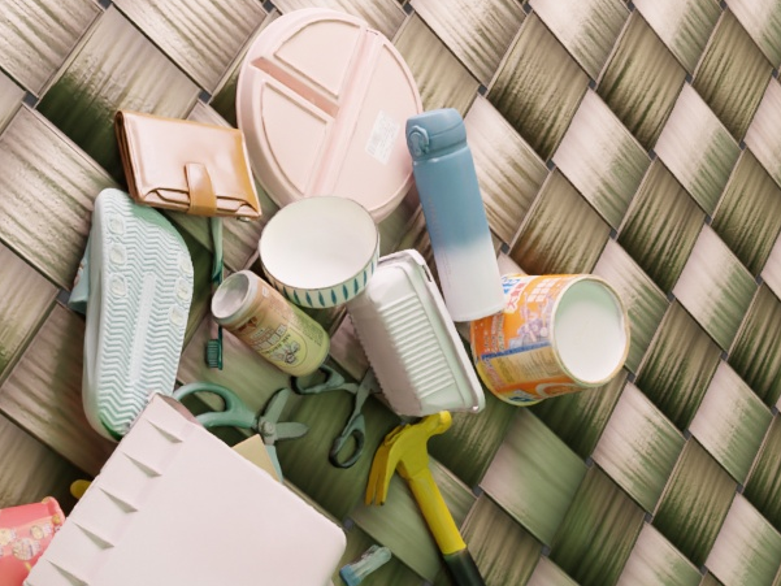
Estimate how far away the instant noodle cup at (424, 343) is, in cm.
119.2
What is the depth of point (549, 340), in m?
1.253
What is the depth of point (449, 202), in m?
1.212
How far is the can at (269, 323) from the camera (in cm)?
114.4
